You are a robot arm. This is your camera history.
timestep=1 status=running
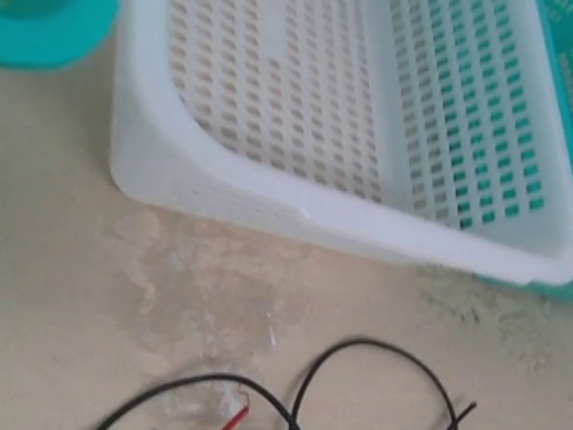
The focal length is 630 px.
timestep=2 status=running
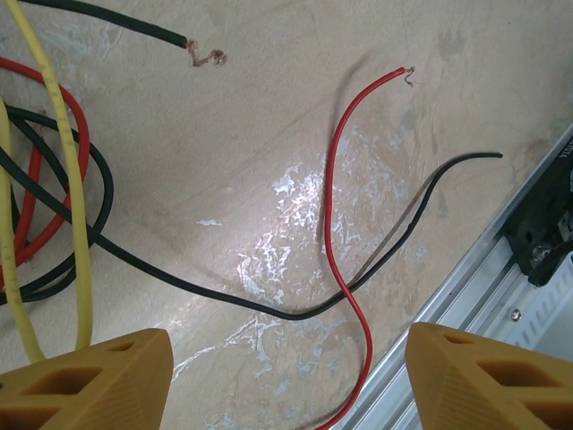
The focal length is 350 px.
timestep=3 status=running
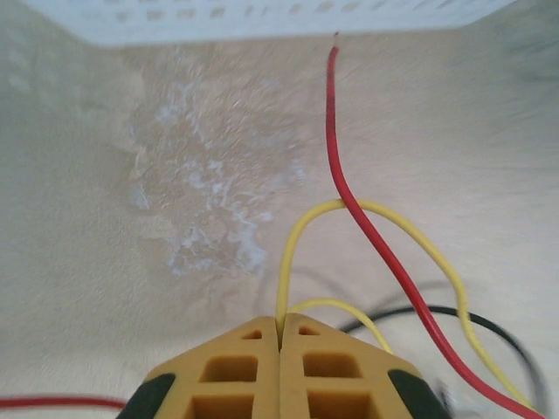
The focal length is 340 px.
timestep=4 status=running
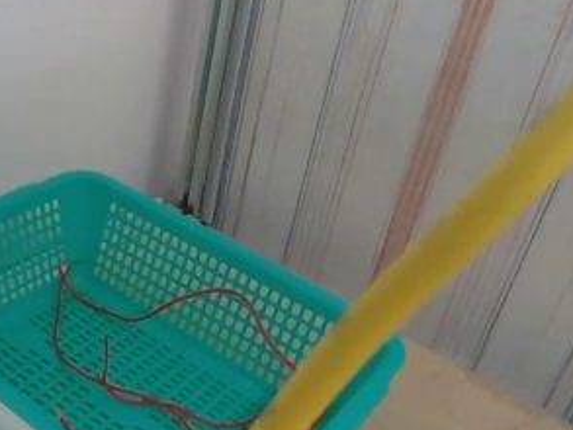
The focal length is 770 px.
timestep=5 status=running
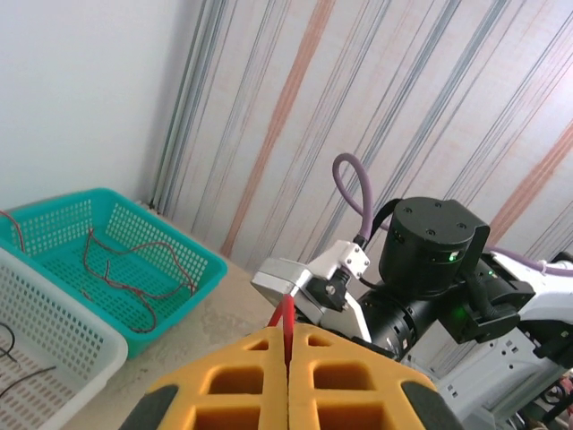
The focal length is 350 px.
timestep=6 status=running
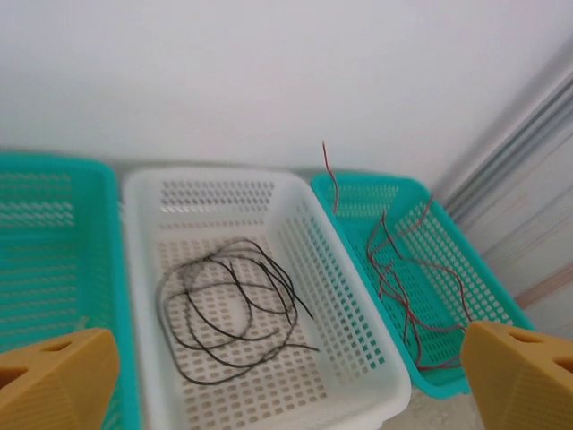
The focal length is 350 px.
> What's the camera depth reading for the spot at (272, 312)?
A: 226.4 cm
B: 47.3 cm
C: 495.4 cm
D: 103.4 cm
B
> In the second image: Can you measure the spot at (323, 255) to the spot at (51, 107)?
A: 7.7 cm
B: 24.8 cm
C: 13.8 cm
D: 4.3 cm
C
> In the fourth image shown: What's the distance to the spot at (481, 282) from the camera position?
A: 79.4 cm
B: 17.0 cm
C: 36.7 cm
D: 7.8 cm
A
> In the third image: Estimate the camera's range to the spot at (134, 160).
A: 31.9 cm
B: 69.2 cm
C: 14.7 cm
C
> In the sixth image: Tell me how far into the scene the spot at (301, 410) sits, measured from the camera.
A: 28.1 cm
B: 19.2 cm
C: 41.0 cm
C
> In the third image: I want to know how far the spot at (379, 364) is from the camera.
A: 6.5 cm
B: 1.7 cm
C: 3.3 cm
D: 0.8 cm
A
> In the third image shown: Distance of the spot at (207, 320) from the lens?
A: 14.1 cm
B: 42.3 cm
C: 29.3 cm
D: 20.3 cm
A
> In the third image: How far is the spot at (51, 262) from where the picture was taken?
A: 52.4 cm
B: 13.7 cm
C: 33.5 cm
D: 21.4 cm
B
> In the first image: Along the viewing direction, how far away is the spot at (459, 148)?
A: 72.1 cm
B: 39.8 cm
B
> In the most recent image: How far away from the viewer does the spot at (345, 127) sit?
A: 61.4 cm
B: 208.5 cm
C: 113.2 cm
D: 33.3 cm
A
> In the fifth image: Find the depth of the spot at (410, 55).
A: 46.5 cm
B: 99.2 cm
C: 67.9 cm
C
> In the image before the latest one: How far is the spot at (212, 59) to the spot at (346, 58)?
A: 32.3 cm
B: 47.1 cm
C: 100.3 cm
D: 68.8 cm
A
